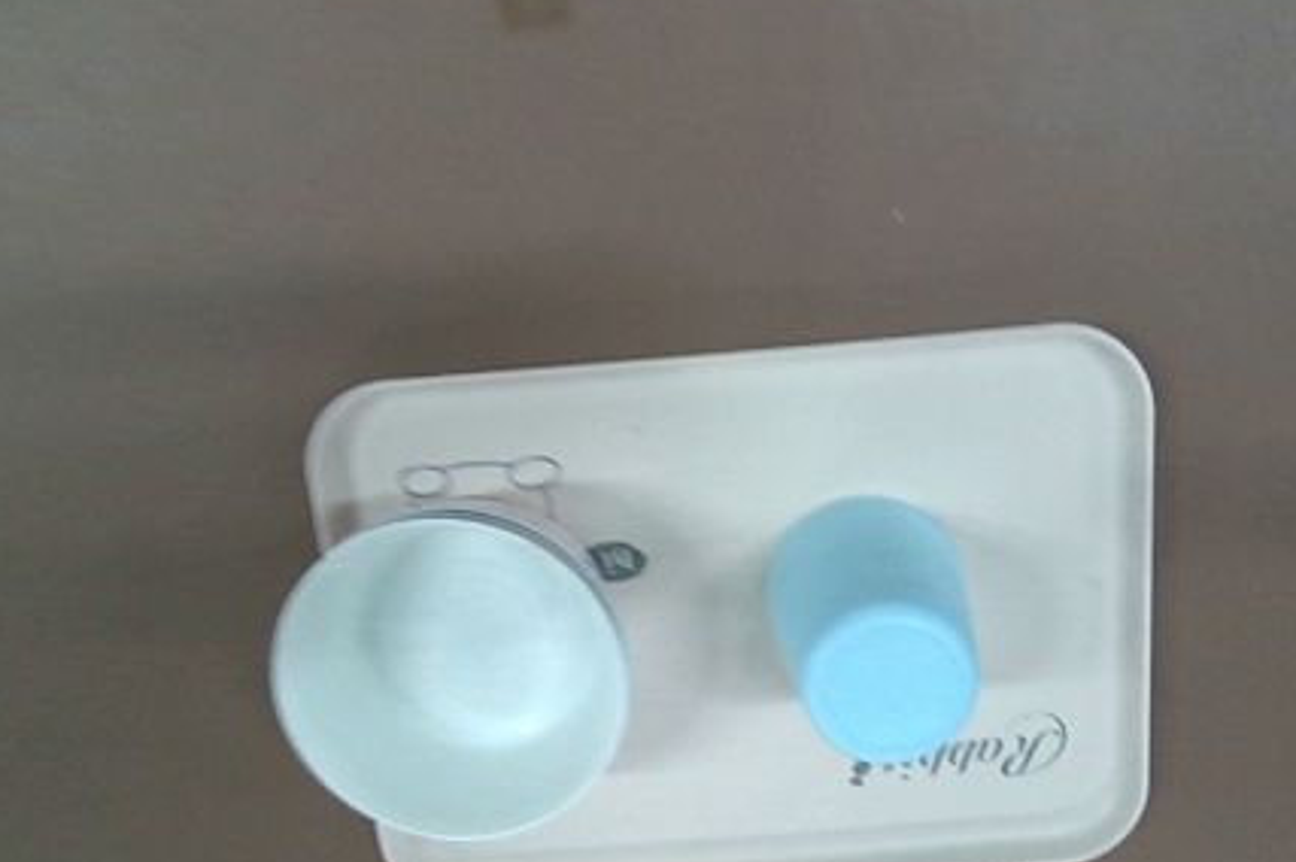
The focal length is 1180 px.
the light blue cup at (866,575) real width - 0.060 m.
